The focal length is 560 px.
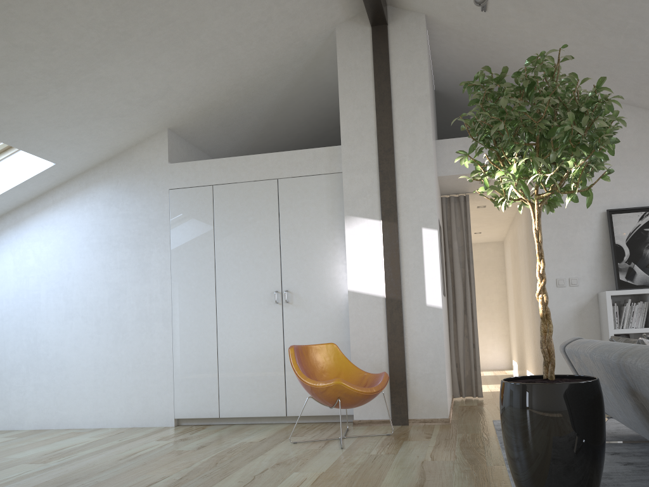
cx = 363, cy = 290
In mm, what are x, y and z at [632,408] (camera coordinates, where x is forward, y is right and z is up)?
(2655, 1271, -559)

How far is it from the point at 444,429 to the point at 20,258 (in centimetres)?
446

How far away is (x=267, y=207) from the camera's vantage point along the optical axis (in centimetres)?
521

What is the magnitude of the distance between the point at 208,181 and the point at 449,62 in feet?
8.80

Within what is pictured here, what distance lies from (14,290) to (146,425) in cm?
194

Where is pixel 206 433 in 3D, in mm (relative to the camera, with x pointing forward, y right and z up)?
(4783, -1336, -1217)

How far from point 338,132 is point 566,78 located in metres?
5.15

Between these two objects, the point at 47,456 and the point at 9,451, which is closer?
the point at 47,456

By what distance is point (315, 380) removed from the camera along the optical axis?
14.4 ft

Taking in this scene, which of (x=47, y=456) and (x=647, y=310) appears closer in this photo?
(x=47, y=456)

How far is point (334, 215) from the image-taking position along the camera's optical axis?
16.7ft

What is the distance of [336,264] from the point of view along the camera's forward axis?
506 centimetres

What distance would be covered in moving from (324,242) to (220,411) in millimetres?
1818

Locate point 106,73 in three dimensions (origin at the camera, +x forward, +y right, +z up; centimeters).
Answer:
(437, -199, 168)

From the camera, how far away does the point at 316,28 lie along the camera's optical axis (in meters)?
4.94

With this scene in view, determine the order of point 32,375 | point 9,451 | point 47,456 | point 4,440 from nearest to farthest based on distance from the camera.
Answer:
point 47,456, point 9,451, point 4,440, point 32,375

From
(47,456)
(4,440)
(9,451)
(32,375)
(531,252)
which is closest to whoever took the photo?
(47,456)

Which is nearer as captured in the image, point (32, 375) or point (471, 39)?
point (471, 39)

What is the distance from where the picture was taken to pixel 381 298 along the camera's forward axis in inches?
190

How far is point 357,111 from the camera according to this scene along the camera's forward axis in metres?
4.96

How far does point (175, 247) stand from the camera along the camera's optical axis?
5352 millimetres

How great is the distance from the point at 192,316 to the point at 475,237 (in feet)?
18.6

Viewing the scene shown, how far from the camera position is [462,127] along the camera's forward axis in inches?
101
